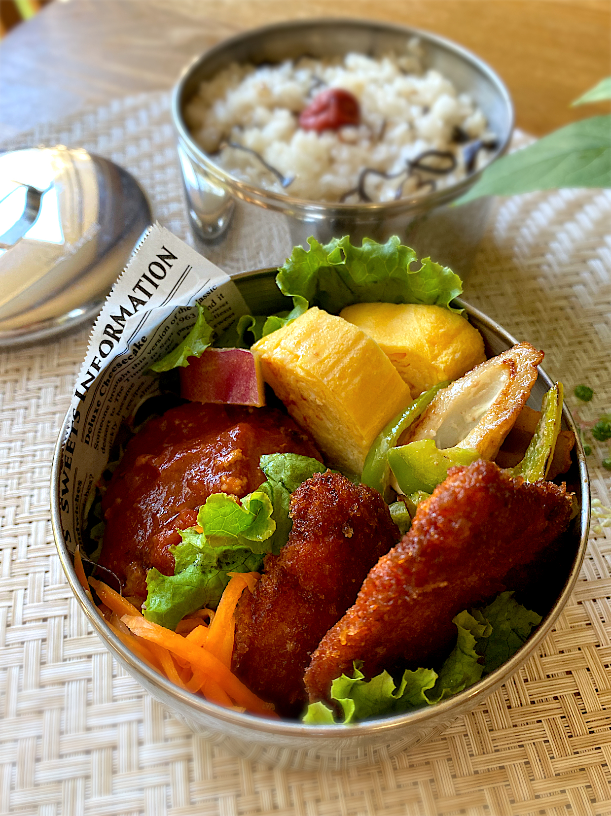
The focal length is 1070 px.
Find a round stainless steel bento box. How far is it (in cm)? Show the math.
Location: (373, 730)
Opposite edges: (177, 714), (582, 465)
Size in the image = sqrt((582 - 177)**2 + (714 - 465)**2) = 475 px
Real size ~ 11.6 cm
Distance from the camera = focal length * real size / size in the image = 1070 * 11.6 / 475 = 26.1 cm
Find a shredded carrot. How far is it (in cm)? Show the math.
Location: (198, 663)
Opposite edges: (123, 615), (272, 713)
Size in the image = sqrt((272 - 123)**2 + (713 - 615)**2) = 178 px
Real size ~ 4.6 cm
Distance from the camera = focal length * real size / size in the image = 1070 * 4.6 / 178 = 27.7 cm
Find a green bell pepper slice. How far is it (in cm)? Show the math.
Location: (390, 439)
Opposite edges: (364, 484), (447, 379)
Size in the image = sqrt((447 - 364)**2 + (484 - 379)**2) = 134 px
Real size ~ 3.8 cm
Distance from the camera = focal length * real size / size in the image = 1070 * 3.8 / 134 = 30.3 cm
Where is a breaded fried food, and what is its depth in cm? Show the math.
Location: (441, 572)
Opposite edges: (308, 695), (546, 481)
Size in the image = sqrt((546 - 308)**2 + (695 - 481)**2) = 320 px
Real size ~ 7.6 cm
Distance from the camera = focal length * real size / size in the image = 1070 * 7.6 / 320 = 25.4 cm
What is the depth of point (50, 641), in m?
0.319
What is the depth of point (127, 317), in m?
0.316
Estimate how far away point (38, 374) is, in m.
0.396
